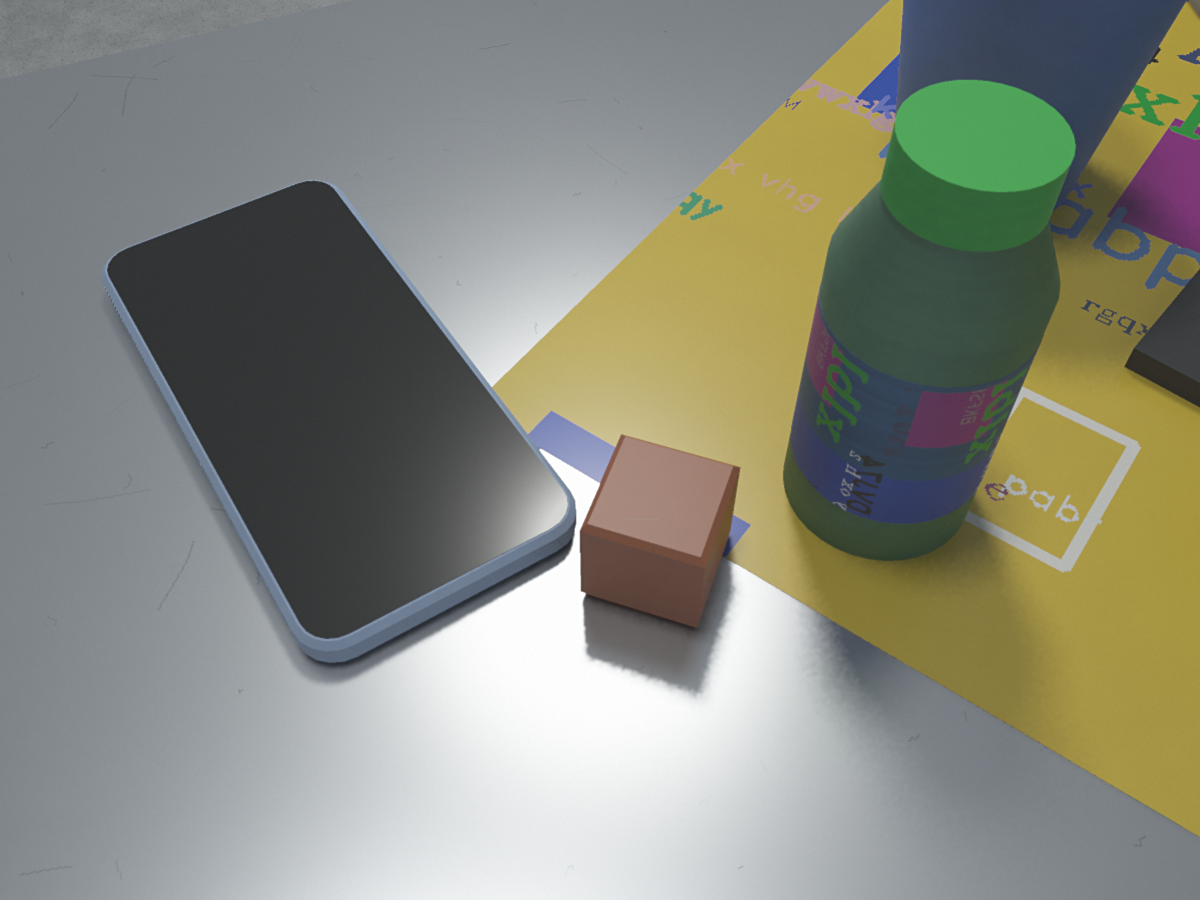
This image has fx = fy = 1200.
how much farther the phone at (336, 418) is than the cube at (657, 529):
4 cm.
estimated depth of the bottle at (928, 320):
21 cm.
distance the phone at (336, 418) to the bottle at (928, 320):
14 cm.
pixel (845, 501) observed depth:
26 cm.
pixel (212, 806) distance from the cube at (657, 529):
10 cm.
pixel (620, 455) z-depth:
25 cm.
